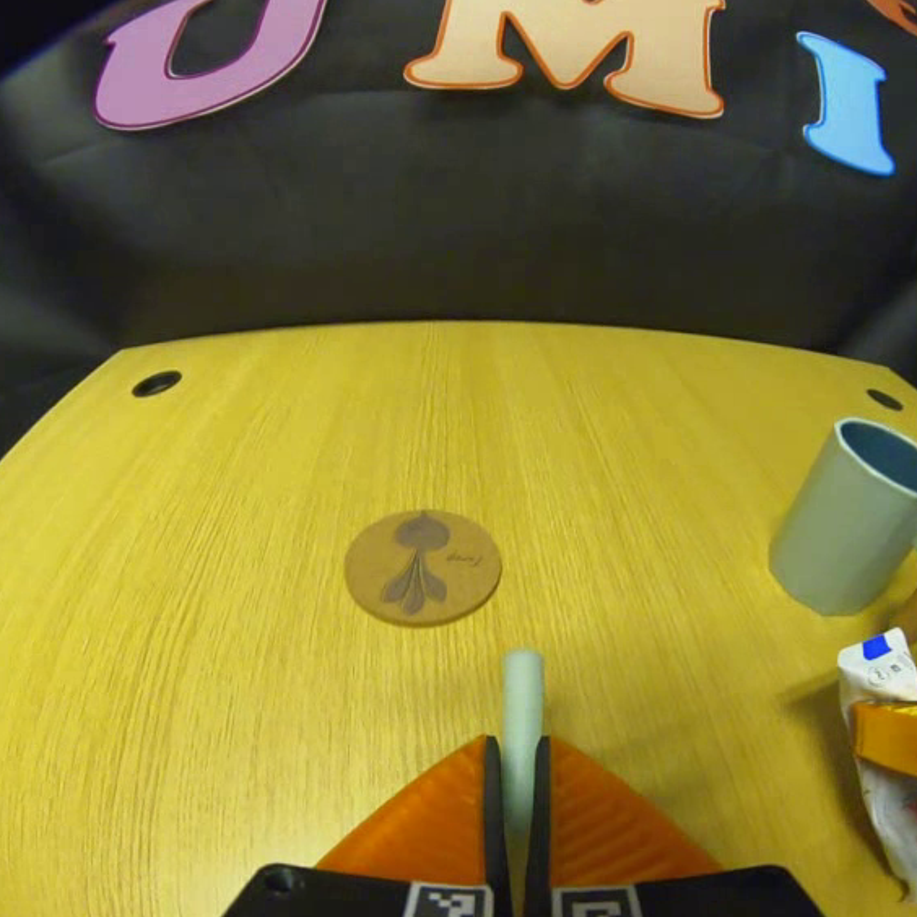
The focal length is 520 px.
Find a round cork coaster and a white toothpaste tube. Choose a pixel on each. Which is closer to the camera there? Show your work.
Round cork coaster: pixel (420, 561), depth ≈ 25.7 cm
White toothpaste tube: pixel (875, 667), depth ≈ 15.2 cm
Comparison: 15.2 < 25.7
Answer: white toothpaste tube
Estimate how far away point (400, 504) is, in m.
0.29
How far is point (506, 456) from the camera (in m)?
0.35
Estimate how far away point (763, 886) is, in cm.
6.2
